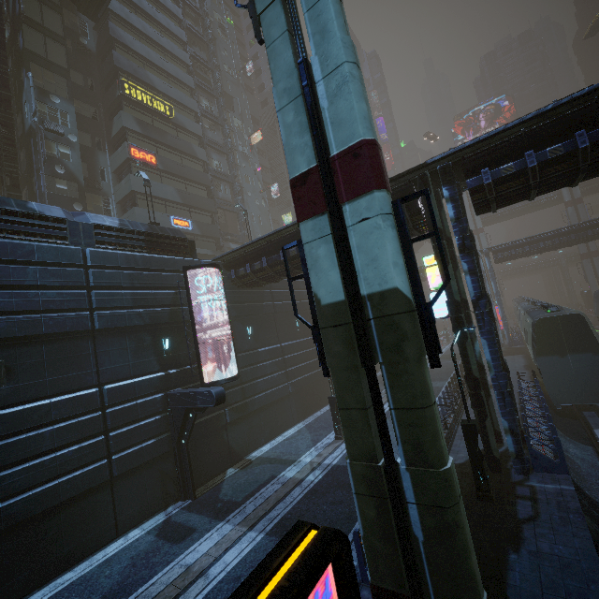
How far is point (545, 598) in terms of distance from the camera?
21.2ft

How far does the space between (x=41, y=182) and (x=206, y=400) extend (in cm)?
2092

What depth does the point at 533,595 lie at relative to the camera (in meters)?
6.56

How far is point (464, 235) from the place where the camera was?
11.5m

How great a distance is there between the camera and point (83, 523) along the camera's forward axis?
11.1m

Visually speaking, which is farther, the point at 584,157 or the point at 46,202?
the point at 46,202

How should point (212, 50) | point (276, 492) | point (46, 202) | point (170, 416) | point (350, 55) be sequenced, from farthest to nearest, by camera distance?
point (212, 50) → point (46, 202) → point (170, 416) → point (276, 492) → point (350, 55)

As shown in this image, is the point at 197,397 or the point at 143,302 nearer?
the point at 197,397

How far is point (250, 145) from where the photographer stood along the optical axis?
151 ft

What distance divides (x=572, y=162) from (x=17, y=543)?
22095 mm

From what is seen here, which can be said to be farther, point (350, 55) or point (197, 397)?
point (197, 397)

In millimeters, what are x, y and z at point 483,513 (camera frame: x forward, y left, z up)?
(9328, -5728, -6661)

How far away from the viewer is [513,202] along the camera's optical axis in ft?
40.5

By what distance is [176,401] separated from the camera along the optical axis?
45.6ft

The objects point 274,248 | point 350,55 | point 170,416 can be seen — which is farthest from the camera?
point 274,248

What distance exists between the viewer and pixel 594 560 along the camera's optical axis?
7.11 meters

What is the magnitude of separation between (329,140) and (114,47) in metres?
33.9

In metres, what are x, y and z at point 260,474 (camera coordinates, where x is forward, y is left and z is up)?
(14.92, 1.94, -8.74)

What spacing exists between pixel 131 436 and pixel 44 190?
19.3 metres

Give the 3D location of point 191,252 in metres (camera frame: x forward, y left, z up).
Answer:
(17.95, 6.48, 2.83)

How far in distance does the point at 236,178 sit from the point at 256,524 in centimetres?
4077

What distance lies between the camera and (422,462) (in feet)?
18.6

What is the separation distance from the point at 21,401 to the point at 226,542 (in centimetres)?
873
